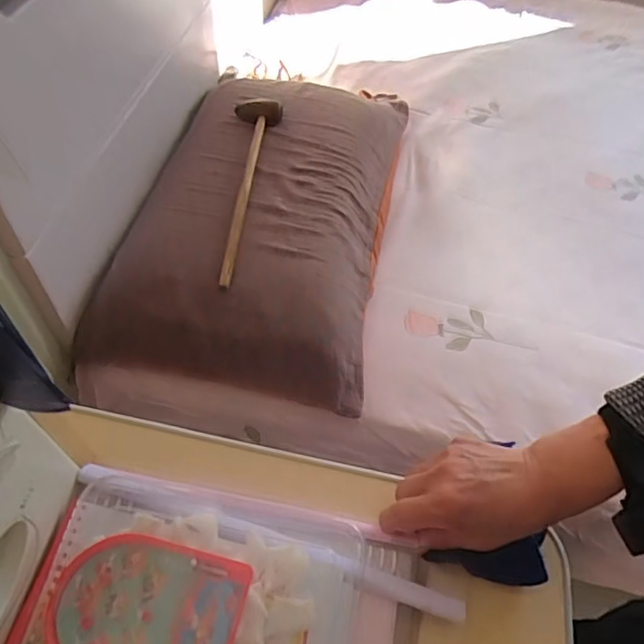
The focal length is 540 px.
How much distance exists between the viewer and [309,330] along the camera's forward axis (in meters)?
0.703

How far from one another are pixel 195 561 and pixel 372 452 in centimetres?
44.0

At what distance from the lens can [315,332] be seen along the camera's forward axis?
0.706 m

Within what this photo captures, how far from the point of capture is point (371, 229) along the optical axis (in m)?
0.900

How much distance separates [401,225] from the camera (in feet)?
3.073

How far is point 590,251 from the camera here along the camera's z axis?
97.7cm

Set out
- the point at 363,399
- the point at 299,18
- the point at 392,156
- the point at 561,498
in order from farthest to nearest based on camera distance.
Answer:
1. the point at 299,18
2. the point at 392,156
3. the point at 363,399
4. the point at 561,498

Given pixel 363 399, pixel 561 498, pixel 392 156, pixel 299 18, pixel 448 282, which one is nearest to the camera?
pixel 561 498

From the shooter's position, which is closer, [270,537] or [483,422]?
[270,537]

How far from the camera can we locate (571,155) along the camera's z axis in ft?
3.704

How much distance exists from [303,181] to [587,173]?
0.623m

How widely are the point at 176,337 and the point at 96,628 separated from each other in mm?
390

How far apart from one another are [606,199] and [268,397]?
2.534ft

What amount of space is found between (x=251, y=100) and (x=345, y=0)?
629 millimetres

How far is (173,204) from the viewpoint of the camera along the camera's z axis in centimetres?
79.0

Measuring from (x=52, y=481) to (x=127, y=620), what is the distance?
0.129 m

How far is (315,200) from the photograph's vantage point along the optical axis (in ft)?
2.726

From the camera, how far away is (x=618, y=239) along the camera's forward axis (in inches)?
39.29

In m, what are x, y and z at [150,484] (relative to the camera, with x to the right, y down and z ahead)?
(-0.137, 0.130, 0.432)

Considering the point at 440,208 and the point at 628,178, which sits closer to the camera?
the point at 440,208

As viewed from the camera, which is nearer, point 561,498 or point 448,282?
point 561,498

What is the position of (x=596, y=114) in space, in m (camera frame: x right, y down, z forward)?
(0.633, -0.478, 1.247)

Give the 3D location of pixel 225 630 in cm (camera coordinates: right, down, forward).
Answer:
(-5.9, 19.1, 33.5)
